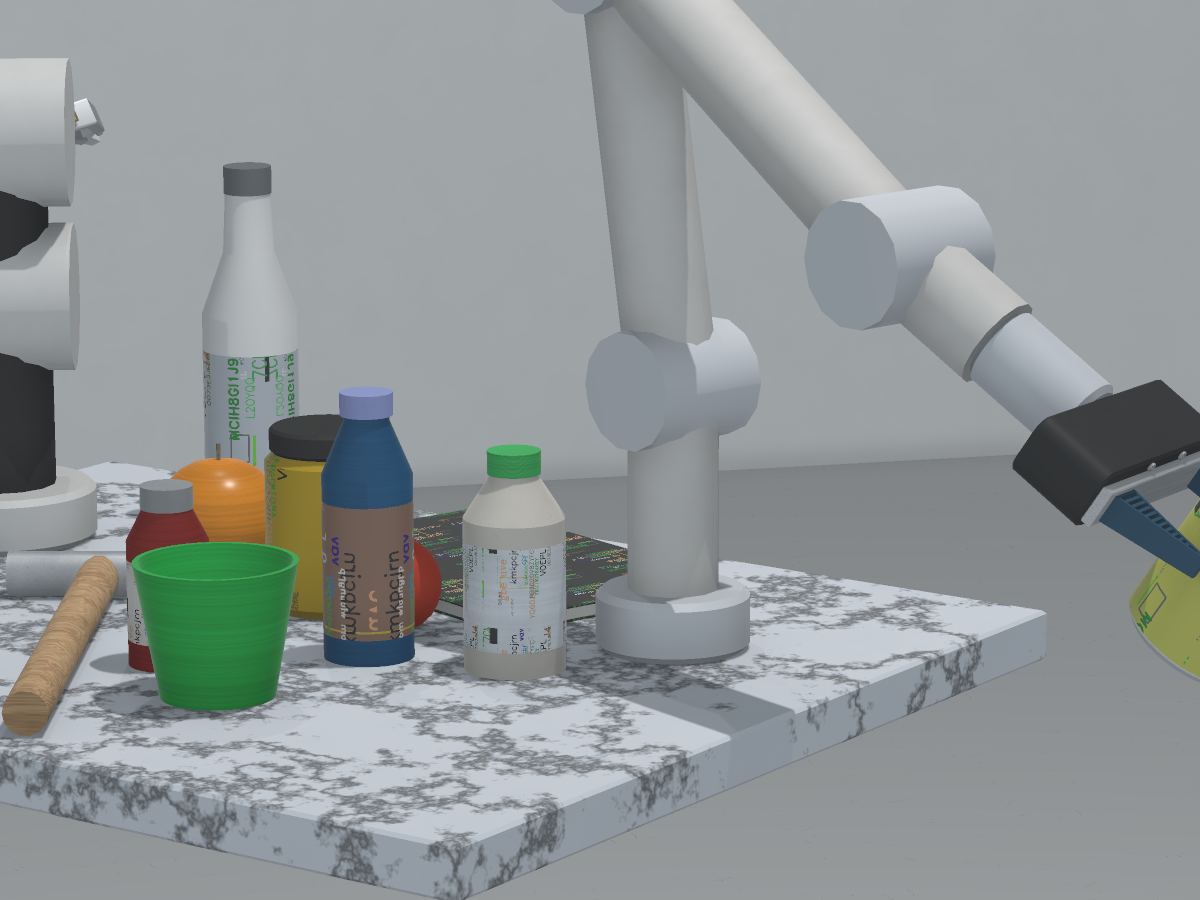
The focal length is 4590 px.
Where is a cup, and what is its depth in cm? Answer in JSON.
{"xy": [216, 621], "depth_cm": 246.3}
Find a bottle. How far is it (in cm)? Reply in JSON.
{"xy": [367, 537], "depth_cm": 255.6}
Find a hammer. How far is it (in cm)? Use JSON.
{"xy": [66, 627], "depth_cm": 256.0}
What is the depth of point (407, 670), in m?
2.565
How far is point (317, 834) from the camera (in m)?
2.289
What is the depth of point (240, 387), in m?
2.865
